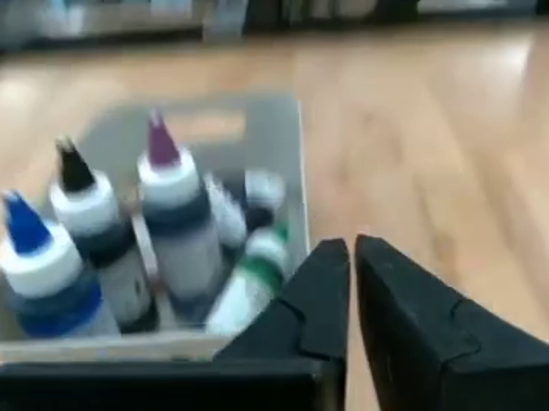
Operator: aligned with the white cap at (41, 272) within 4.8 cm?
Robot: No
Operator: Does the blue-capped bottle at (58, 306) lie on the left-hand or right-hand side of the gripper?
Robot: Should be left.
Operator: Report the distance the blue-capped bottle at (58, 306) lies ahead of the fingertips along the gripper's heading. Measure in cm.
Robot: 6.9 cm from the fingertips.
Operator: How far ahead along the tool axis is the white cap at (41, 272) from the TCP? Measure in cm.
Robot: Approximately 6.8 cm.
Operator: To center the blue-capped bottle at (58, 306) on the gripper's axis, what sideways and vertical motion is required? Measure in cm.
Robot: Go 10.5 cm to the left and 6.5 cm down.
